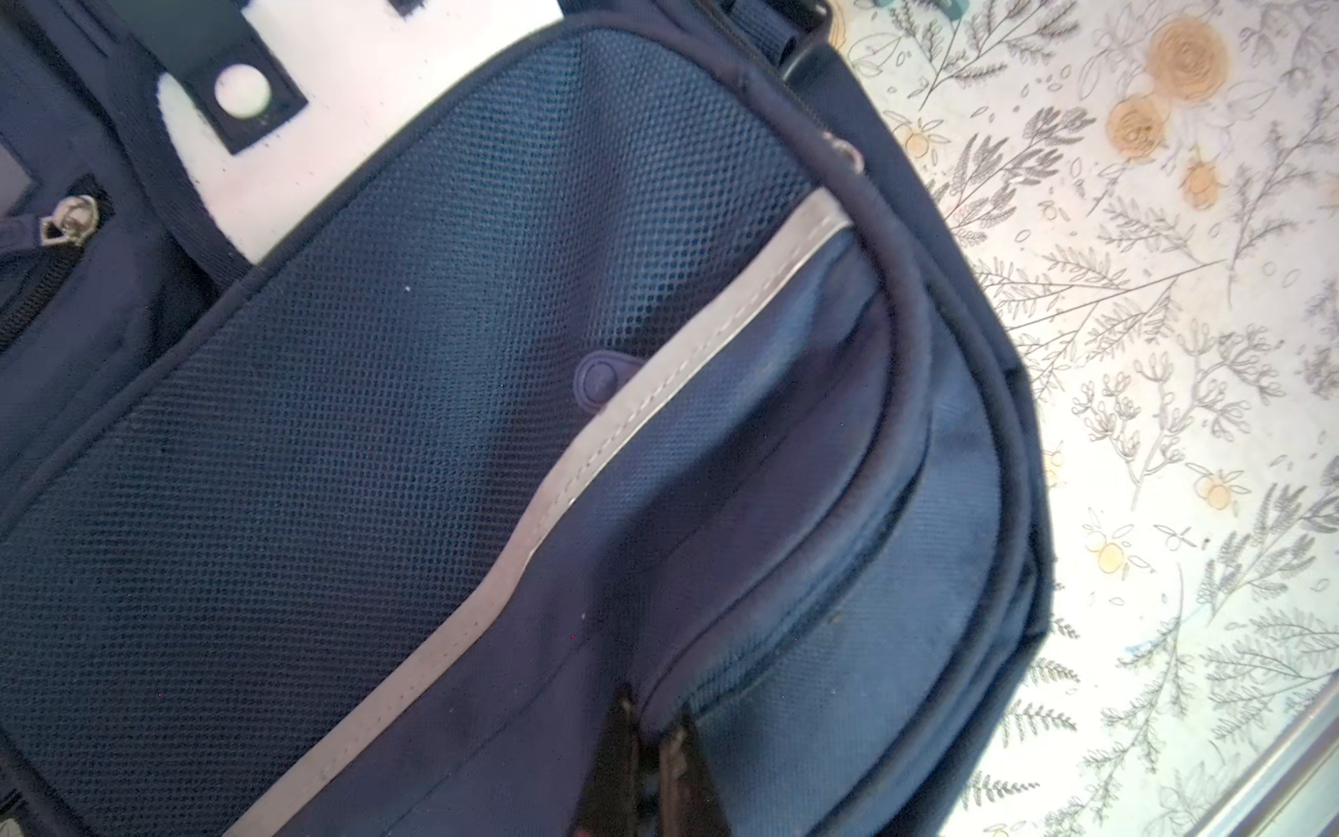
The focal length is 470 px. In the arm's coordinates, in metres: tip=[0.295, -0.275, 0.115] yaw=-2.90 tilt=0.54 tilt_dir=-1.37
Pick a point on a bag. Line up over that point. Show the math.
Bag: at (434, 434)
Spot straight below the gripper: (643, 665)
Offset right in the image: about -0.054 m
Offset up in the image: about 0.053 m
Image right, in the arm's axes = (cos(yaw), sin(yaw)) = (cos(-2.90), sin(-2.90)) = (-0.971, -0.239)
Image up, in the arm's axes = (-sin(yaw), cos(yaw)) = (0.239, -0.971)
Move = offset right * image right + offset up * image up = -0.054 * (-0.971, -0.239) + 0.053 * (0.239, -0.971) = (0.065, -0.039) m
Target = tip + move = (0.295, -0.275) + (0.065, -0.039) = (0.360, -0.314) m
Length of the move = sqrt(0.065^2 + (-0.039)^2) = 0.076 m
Lined up to begin with (within 0.02 m)? 0.076 >= 0.02, so no
